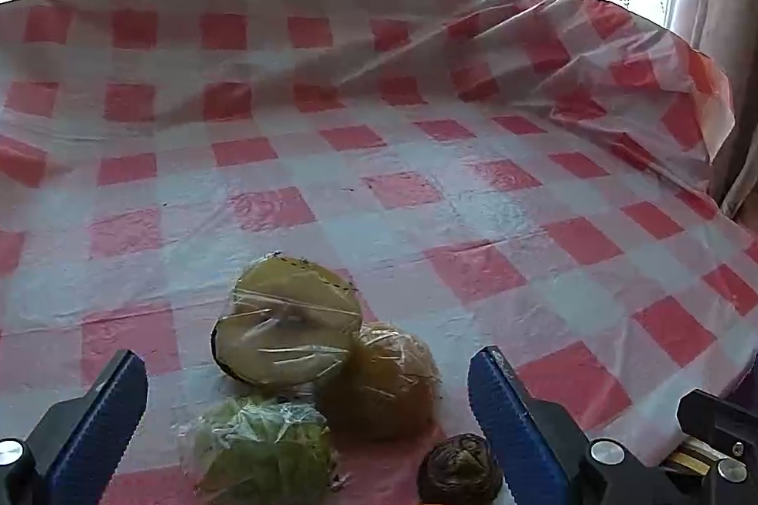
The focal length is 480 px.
Scanning the image left to right, which of the dark wrinkled fruit at (x=461, y=473) or the wrapped cut half fruit at (x=287, y=332) would the arm reach last?
the dark wrinkled fruit
Suppose a bug flipped the camera feed horizontally. Would the wrapped cut half fruit at (x=287, y=332) then show up to the left or right of the dark wrinkled fruit at (x=461, y=473)?
right
